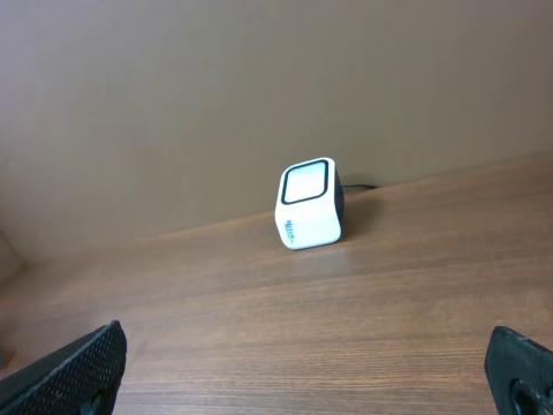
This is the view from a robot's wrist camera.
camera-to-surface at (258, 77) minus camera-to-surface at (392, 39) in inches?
About 3.4 inches further away.
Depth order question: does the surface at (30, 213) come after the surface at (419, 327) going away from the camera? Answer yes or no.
Yes
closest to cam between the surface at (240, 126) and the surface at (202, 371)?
The surface at (202, 371) is nearer the lens.
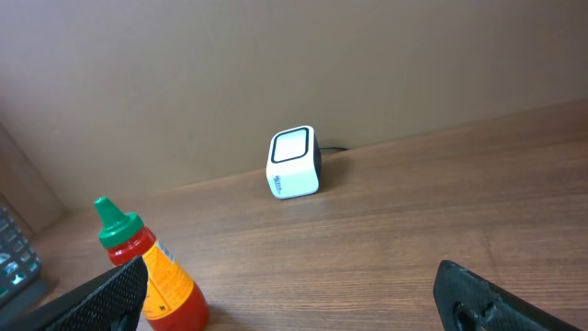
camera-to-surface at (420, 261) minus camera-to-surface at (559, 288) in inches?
About 2.8 inches further away.
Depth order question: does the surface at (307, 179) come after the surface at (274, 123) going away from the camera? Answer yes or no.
No
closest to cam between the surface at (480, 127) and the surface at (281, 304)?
The surface at (281, 304) is nearer the lens.
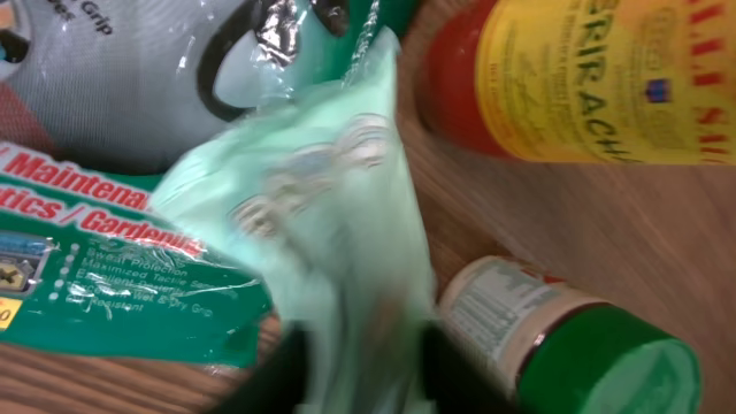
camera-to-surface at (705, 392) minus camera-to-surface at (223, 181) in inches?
About 8.0 inches further away.
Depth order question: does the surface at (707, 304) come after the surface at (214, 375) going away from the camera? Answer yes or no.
Yes
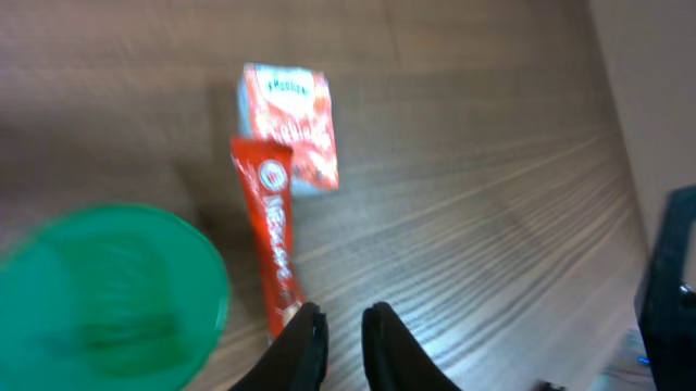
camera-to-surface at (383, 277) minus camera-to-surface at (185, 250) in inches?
About 5.9 inches further away.
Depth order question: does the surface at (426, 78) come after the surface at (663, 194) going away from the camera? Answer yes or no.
No
